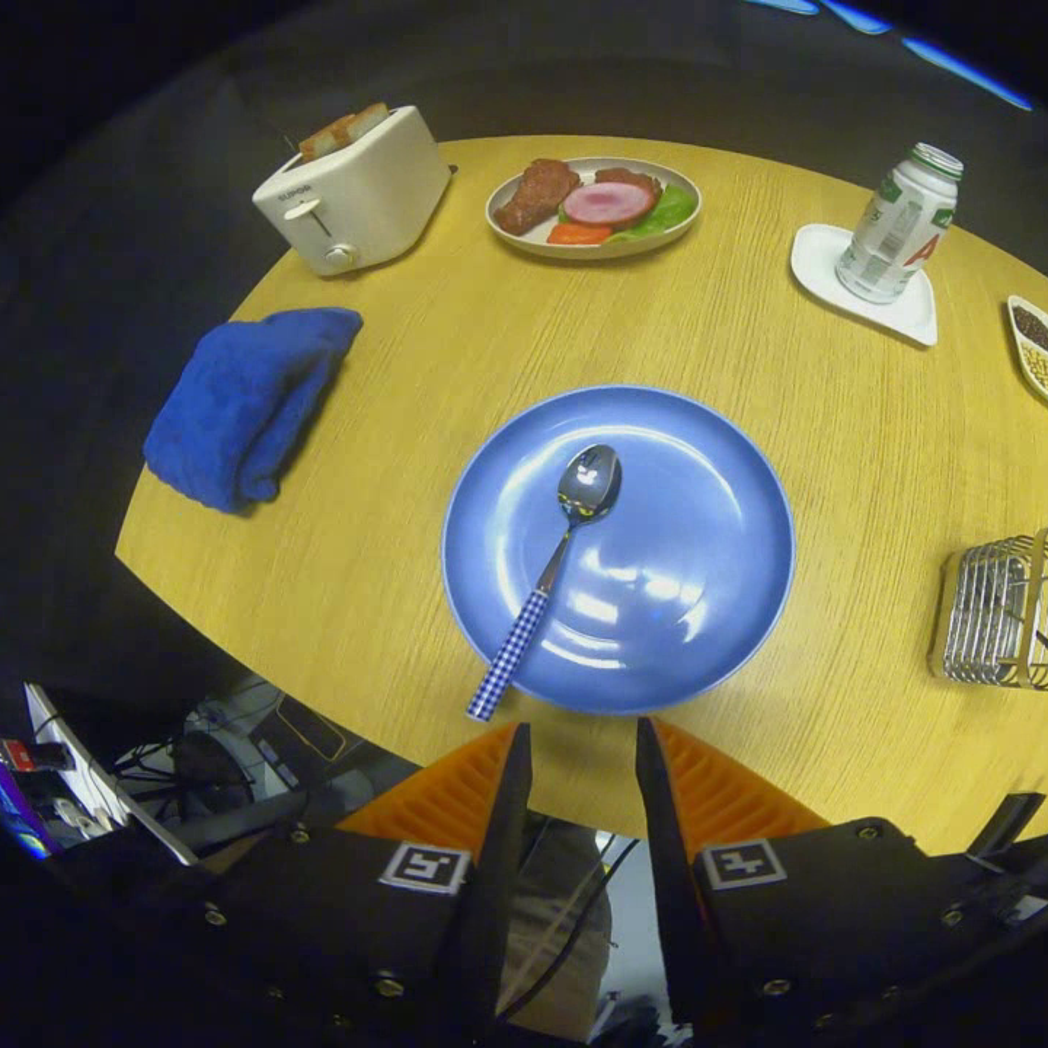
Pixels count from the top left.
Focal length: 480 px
The width across the blue plate works out to 8 inches.
The distance between the camera and the folded blue cloth comes out to 11 inches.
The range from the camera to the spoon is 11 inches.
The range from the camera to the blue plate is 11 inches.
